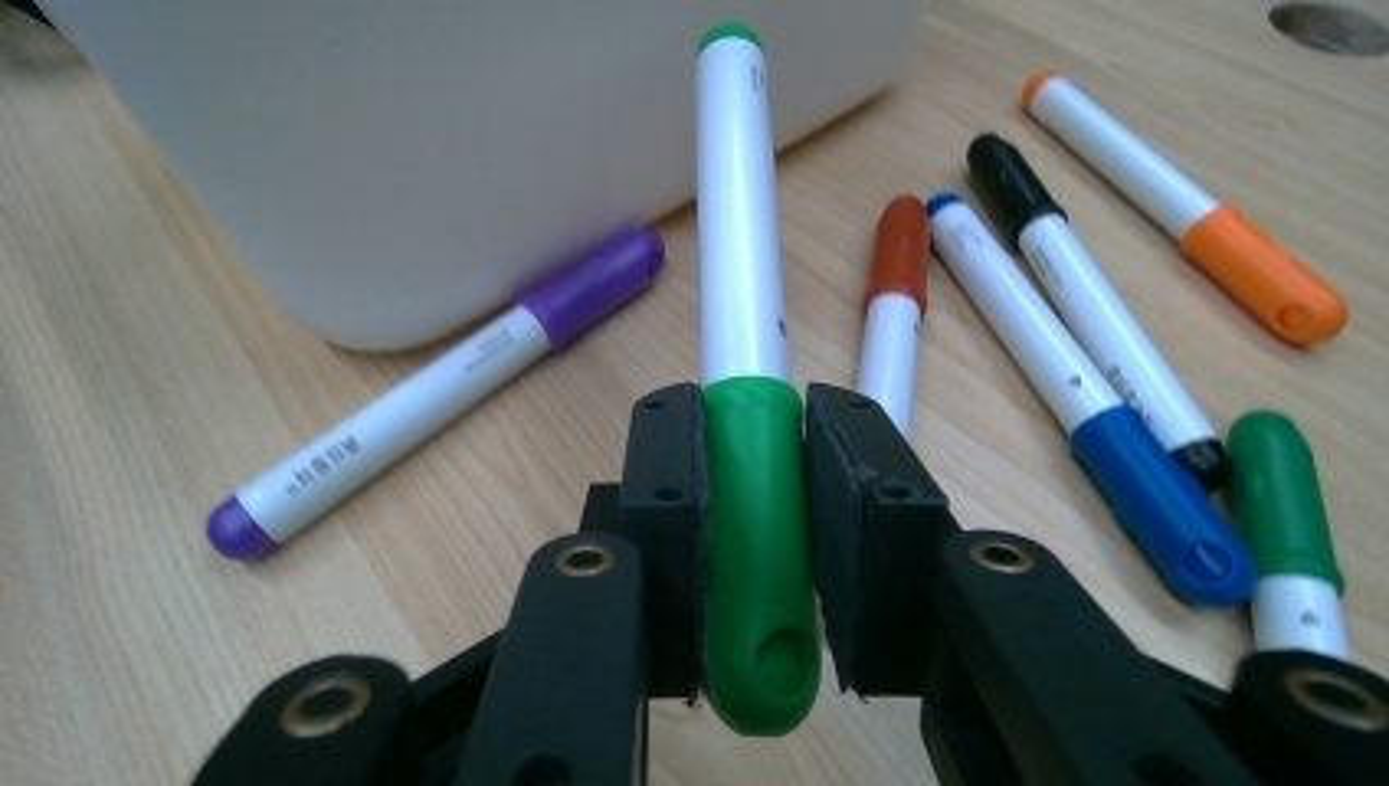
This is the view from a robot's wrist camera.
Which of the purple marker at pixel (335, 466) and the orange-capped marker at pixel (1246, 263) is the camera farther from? The orange-capped marker, I'd say.
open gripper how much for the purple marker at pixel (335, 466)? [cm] Maybe 1.4 cm.
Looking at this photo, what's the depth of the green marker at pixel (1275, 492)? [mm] I'd say 158 mm.
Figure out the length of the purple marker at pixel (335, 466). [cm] Best guess, 13.2 cm.
